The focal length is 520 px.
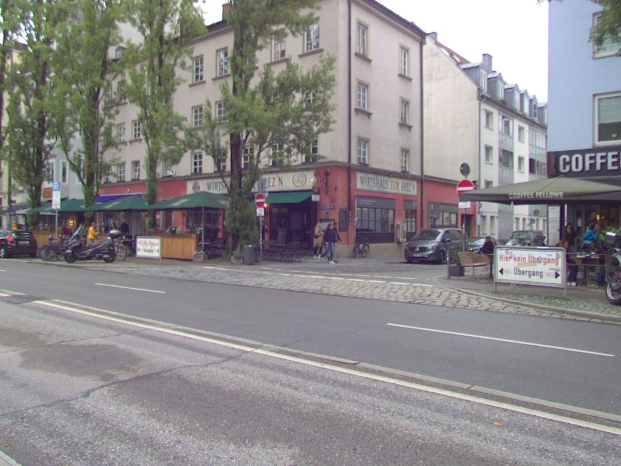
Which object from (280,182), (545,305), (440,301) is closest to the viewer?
(545,305)

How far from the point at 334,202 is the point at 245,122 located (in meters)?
8.33

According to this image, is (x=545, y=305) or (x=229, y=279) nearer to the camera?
(x=545, y=305)

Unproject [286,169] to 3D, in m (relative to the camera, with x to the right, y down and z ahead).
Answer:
(-1.33, -3.38, 28.43)

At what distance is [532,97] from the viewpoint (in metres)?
54.0

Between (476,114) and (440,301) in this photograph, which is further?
(476,114)

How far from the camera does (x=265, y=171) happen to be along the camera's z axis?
79.0 feet

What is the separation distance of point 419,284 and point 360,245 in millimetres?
14053

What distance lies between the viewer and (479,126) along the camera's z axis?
136 ft

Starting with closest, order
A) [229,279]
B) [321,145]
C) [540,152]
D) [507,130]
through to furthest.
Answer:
1. [229,279]
2. [321,145]
3. [507,130]
4. [540,152]

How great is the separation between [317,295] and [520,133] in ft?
146

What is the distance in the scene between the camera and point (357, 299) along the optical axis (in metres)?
11.6

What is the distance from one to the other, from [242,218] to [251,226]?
2.00ft

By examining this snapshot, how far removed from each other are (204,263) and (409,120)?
16.9 metres

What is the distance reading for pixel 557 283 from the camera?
1123 cm

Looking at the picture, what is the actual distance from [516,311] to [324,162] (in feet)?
58.8

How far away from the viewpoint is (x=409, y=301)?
37.4ft

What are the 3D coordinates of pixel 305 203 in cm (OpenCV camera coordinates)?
(-28, -154, 2781)

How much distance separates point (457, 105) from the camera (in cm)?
4190

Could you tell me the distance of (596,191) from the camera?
13498 millimetres

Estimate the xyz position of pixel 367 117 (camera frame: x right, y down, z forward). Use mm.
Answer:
(3087, -6177, 28751)

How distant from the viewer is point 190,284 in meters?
14.7

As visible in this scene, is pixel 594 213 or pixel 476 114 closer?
pixel 594 213
